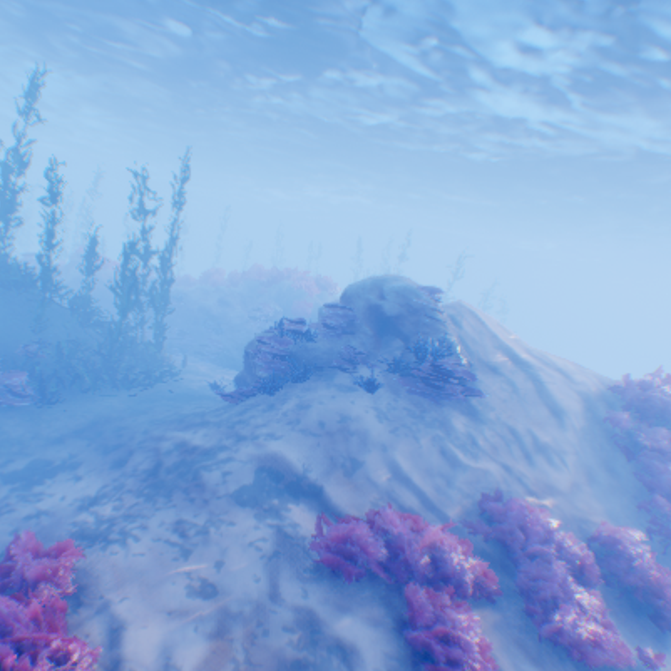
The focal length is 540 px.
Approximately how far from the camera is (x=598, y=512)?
10.6 metres

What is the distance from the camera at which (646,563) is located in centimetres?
896

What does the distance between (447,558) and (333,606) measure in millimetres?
1765

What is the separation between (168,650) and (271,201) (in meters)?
69.6

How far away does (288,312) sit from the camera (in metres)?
25.4

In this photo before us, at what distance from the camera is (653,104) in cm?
2142

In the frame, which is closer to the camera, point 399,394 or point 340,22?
point 399,394

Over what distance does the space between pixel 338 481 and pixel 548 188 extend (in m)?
33.3

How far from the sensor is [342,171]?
43.6 meters

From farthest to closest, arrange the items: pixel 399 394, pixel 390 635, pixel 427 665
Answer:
pixel 399 394, pixel 390 635, pixel 427 665

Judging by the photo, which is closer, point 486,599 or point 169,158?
point 486,599

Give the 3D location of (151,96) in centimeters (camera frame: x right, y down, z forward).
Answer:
(-1088, -1384, 3140)

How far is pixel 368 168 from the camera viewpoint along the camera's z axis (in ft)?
133

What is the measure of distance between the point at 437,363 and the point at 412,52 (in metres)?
13.7

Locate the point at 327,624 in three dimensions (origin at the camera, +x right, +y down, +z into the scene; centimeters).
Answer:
(-12, 365, 648)

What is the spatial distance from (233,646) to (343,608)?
58.9 inches

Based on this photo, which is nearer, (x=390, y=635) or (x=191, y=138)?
(x=390, y=635)

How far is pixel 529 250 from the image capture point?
73517 millimetres

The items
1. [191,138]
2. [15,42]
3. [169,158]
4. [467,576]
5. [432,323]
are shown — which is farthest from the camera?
[169,158]

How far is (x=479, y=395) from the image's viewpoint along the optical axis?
11363mm

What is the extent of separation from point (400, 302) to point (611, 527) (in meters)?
6.39

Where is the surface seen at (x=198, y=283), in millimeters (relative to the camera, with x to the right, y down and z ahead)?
(-7839, -2835, 29782)

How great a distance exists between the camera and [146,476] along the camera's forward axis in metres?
9.79
